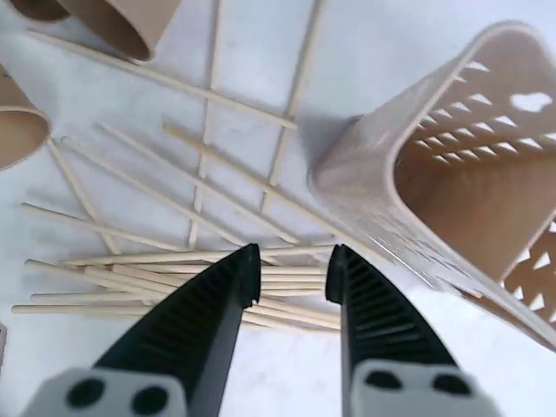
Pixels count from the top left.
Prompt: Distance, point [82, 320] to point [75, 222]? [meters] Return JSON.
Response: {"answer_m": 0.067}

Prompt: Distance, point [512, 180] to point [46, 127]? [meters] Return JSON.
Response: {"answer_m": 0.280}

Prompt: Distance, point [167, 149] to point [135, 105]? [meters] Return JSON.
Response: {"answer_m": 0.036}

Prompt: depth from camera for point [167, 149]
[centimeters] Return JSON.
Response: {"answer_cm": 27.3}

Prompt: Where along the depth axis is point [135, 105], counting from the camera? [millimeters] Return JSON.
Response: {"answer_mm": 269}

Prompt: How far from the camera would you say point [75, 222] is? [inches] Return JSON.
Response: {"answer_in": 10.5}

